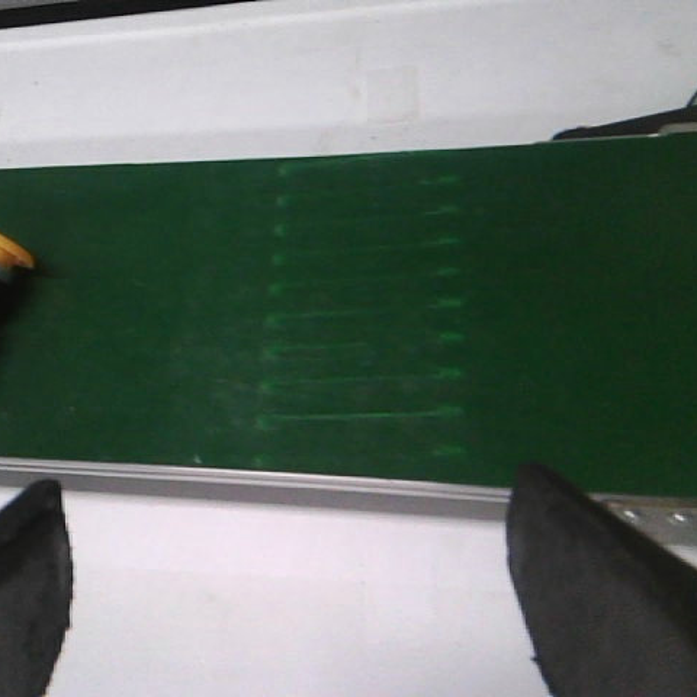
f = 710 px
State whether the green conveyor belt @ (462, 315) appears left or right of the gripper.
The green conveyor belt @ (462, 315)? right.
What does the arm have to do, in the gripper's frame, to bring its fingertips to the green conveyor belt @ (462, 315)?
You'd move 2.7 inches right, 0.9 inches down and 6.9 inches forward.
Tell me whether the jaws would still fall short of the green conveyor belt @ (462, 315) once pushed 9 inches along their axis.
no
